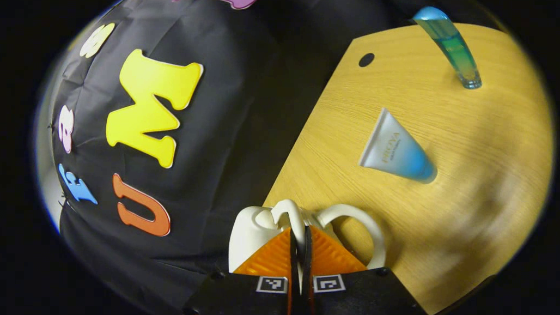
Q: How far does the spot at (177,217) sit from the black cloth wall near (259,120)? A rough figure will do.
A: Approx. 50 centimetres.
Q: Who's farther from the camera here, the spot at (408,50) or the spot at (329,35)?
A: The spot at (329,35).
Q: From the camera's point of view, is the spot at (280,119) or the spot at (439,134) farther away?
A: The spot at (280,119).
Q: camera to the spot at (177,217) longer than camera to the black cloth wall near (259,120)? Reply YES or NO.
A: YES.
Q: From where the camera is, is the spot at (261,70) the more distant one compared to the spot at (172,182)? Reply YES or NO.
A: NO.
